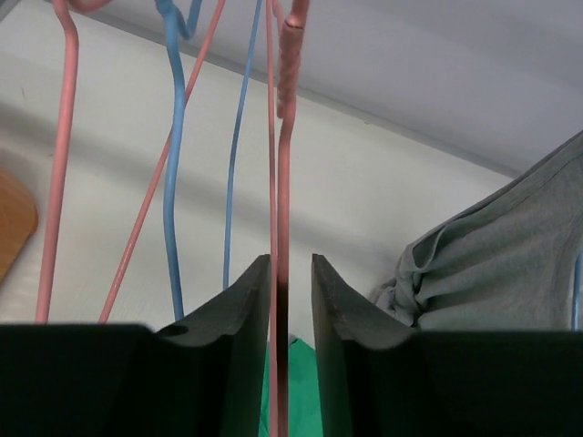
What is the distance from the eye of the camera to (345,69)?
0.567 meters

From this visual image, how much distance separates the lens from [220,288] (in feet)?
1.647

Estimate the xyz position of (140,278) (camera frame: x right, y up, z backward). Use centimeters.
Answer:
(-21.0, -7.6, -48.9)

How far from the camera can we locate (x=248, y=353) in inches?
3.72

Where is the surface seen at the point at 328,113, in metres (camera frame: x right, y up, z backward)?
(0.063, 0.193, -0.625)

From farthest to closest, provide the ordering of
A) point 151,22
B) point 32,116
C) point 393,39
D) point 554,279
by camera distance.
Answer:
point 151,22 > point 32,116 > point 393,39 > point 554,279

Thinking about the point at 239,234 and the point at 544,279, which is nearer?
the point at 544,279

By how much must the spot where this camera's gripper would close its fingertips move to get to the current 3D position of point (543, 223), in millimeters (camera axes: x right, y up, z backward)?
(198, 17, -126)

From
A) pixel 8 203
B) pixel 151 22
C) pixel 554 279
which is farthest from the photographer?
pixel 151 22

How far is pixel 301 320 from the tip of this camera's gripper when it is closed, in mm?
375

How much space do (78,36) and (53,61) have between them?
0.207 ft

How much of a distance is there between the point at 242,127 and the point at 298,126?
0.095 m

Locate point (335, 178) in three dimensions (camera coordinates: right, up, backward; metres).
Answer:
(0.071, 0.073, -0.585)

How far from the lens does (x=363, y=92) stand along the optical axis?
599 mm

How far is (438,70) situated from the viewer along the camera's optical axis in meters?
0.515

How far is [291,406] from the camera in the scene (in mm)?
426

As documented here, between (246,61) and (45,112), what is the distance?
1.075 feet

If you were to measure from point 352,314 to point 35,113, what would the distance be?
64.0 cm

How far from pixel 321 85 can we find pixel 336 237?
0.268 meters

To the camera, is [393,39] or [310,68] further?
[310,68]

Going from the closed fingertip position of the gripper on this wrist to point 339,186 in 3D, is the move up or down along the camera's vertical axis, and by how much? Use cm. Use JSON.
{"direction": "up", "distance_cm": 7.8}

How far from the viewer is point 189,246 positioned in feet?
1.684

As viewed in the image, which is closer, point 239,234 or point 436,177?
point 239,234

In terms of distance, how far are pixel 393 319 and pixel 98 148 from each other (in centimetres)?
57.2

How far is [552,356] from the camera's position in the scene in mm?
32

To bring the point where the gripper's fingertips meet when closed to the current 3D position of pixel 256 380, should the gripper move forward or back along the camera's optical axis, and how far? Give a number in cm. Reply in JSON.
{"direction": "back", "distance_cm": 3.7}

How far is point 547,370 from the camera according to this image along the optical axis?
0.103 ft
